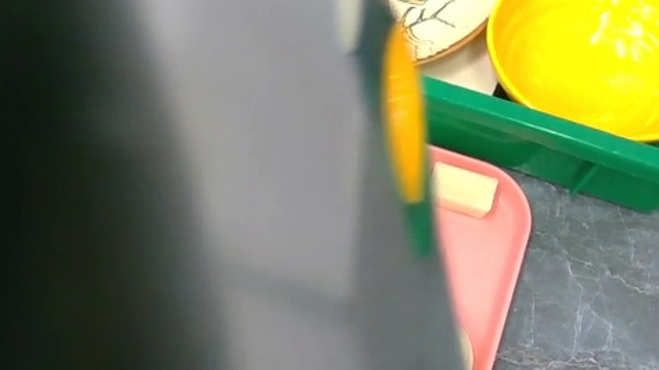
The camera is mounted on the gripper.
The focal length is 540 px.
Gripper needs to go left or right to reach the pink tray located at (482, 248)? Right.
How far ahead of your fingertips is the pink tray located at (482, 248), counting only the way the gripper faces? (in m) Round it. 0.11m along the approach axis.
